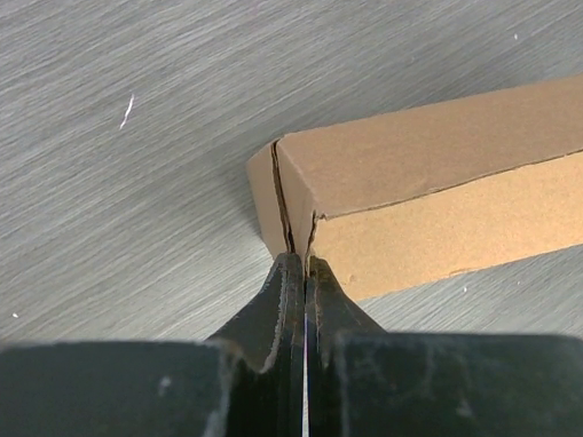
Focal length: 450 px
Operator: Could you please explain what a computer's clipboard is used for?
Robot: It temporarily holds copied or cut content so that it can be pasted elsewhere.
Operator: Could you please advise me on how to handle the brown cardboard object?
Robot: Please grip it gently, so that the cardboard isn't crushed or torn.
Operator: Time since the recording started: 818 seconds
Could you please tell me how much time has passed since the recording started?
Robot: 818 seconds
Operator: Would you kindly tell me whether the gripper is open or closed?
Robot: The gripper looks closed, with its dark fingertips together or very nearly so.
Operator: Along the viewing direction, how far away is the spot at [176, 9] in mm? A rough figure will do.
Robot: That's 316mm.
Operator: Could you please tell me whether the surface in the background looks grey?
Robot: Yes, it looks grey.
Operator: Tell me the distance from the viewpoint to the spot at [321, 40]. [mm] A rough figure will do.
Robot: About 332mm.
Operator: Tell me the distance from the camera to the paper box at [462, 173]. [mm] A rough figure will do.
Robot: Roughly 155mm.
